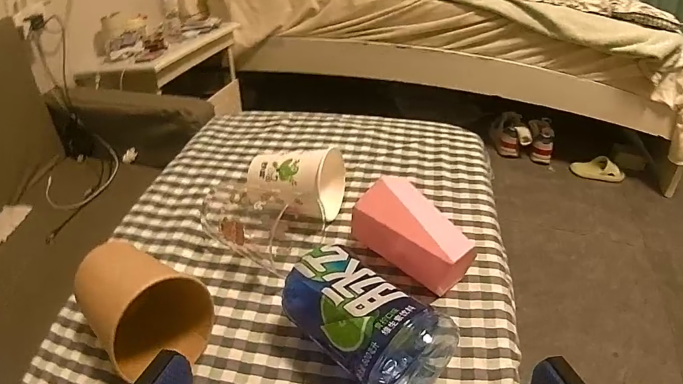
Operator: Suppose a robot labels objects in order along a horizontal pass, and the white printed paper cup at (306, 178) gets an earlier label than the brown paper cup at (133, 324). Did it start at the left or right?
a) left
b) right
Robot: b) right
Operator: Counting objects from the left edge of the photo, would the white printed paper cup at (306, 178) be counted before the brown paper cup at (133, 324)?
a) yes
b) no
Robot: b) no
